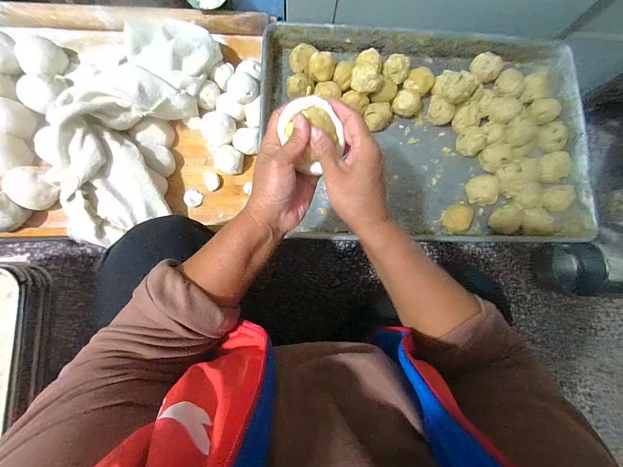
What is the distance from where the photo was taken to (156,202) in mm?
432

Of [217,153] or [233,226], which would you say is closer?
[233,226]

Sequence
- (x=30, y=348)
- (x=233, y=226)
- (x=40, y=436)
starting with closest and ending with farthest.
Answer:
(x=40, y=436)
(x=233, y=226)
(x=30, y=348)

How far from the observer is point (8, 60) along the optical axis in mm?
441

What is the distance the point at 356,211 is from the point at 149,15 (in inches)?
21.34

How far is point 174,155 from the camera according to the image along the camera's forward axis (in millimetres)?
484

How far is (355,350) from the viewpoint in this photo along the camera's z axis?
0.254 meters

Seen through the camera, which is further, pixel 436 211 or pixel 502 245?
pixel 502 245

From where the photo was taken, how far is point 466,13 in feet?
1.666

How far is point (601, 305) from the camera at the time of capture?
0.767 m

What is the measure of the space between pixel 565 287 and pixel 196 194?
1004 millimetres

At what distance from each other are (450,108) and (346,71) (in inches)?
8.03

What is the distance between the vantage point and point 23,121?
1.472 feet

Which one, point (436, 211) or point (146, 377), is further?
point (436, 211)

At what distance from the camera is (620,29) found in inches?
24.78

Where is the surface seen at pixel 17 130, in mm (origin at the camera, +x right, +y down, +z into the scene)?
(-494, -174, 446)

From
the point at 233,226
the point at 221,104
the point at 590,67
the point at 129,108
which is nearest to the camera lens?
the point at 233,226

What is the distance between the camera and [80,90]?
403 mm

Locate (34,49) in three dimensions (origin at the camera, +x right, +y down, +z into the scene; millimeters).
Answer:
(-475, -316, 455)

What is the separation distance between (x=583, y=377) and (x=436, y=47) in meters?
0.958

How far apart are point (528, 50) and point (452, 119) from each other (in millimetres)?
215

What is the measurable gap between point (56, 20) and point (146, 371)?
65.6 cm

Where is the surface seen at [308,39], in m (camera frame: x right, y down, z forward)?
(-0.006, -0.362, 0.494)
